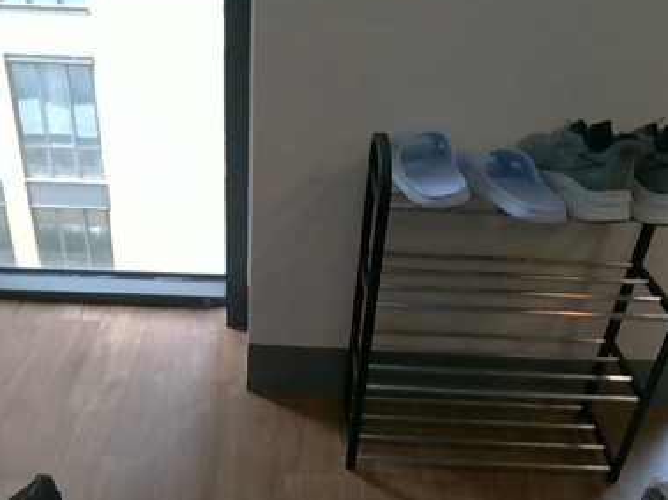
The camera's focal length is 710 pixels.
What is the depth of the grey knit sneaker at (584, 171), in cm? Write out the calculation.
Physical size ≈ 11.9 cm
Edge pixels: (539, 171), (633, 171)
Size in the image = 633 - 539 = 94 px
Distance = focal length * physical size / size in the image = 710 * 11.9 / 94 = 89.9 cm
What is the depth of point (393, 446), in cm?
120.3
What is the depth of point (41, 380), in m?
1.37
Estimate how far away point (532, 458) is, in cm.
117.4
